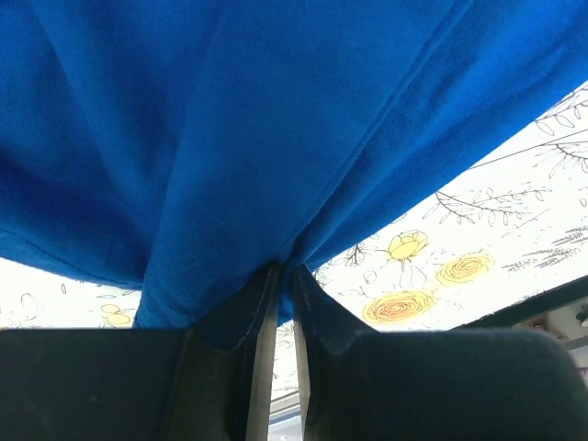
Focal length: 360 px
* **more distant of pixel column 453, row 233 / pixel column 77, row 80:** pixel column 453, row 233
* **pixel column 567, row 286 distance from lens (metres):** 0.19
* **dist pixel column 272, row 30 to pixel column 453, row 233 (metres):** 0.10
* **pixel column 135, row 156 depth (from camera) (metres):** 0.11
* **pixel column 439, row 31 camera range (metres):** 0.09
